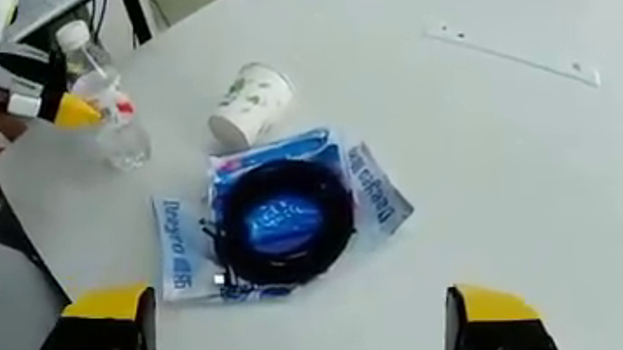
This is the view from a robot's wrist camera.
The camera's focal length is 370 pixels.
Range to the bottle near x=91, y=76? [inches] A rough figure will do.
Around 12 in.
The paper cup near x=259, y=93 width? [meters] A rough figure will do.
Somewhere near 0.06 m.
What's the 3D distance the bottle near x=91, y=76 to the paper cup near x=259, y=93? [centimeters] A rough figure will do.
Looks like 17 cm.
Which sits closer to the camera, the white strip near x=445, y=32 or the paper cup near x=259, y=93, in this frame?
the paper cup
